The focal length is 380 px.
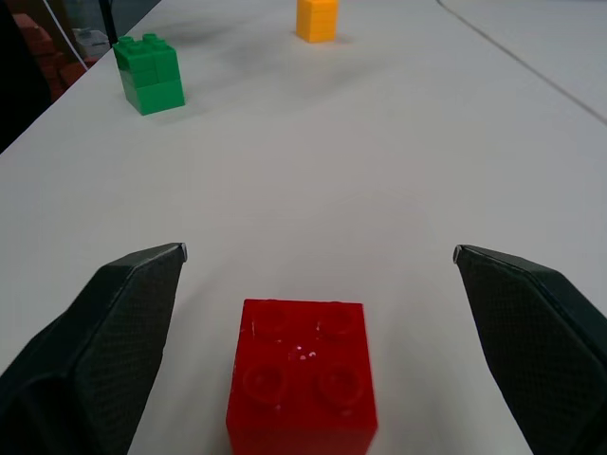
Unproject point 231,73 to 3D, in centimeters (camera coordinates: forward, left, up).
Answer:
(30.8, 5.5, 12.8)

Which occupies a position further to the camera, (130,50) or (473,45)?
(473,45)

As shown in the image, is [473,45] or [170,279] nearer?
[170,279]

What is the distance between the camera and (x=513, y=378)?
0.075 metres

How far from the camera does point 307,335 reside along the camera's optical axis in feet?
0.302

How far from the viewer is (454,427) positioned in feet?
0.308

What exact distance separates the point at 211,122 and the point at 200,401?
0.615 ft

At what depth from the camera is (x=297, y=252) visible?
0.159 metres

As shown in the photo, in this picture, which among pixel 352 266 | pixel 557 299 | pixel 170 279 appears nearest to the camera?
pixel 557 299

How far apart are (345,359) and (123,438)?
0.048 m

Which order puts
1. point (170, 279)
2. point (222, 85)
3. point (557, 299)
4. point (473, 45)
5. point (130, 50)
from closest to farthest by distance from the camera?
point (557, 299)
point (170, 279)
point (130, 50)
point (222, 85)
point (473, 45)

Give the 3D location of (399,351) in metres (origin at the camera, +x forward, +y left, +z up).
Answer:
(0.106, -0.029, -0.035)

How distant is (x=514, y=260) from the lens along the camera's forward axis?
82mm

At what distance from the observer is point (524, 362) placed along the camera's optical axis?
0.071 meters

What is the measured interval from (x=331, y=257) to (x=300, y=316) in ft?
0.203

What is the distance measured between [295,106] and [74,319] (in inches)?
9.10

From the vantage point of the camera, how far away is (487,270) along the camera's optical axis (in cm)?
8.5

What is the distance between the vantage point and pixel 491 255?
8.7 cm

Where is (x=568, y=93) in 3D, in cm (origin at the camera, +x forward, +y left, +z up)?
(29.8, -21.8, 10.8)

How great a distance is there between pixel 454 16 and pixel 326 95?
299mm

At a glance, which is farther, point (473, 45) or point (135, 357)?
point (473, 45)

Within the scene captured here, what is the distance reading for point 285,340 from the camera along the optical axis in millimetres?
91

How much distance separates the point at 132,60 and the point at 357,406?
0.227m
